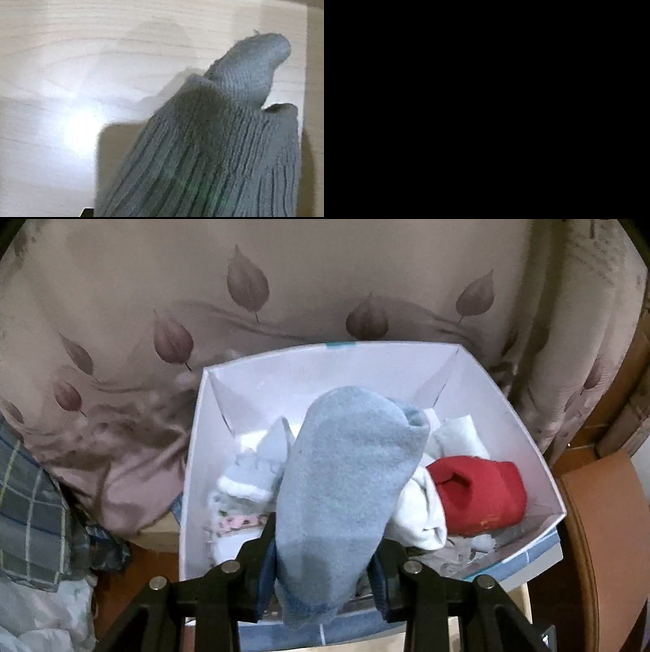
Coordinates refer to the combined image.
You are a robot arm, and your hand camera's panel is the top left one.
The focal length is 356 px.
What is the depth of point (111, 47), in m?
0.160
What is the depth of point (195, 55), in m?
0.163
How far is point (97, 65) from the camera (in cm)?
15.9
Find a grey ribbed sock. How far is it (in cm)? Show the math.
Position in the image: (209, 191)
Edge pixels: (109, 182), (297, 201)
Span in the image = sqrt((297 - 109)**2 + (201 - 182)**2) = 189 px
True span ~ 4.8 cm
Depth = focal length * true span / span in the image = 356 * 4.8 / 189 = 9.0 cm
